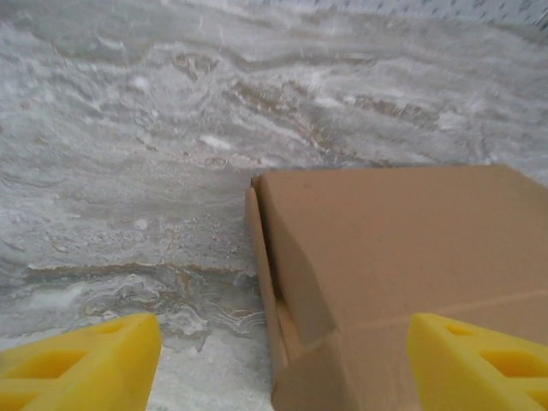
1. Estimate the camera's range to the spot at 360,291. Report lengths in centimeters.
18.2
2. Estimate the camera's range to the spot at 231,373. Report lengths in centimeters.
24.9
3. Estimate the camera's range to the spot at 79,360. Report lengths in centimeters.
6.7
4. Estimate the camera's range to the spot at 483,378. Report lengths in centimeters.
5.9
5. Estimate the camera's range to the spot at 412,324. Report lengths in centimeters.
9.0
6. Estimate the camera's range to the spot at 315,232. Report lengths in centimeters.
22.0
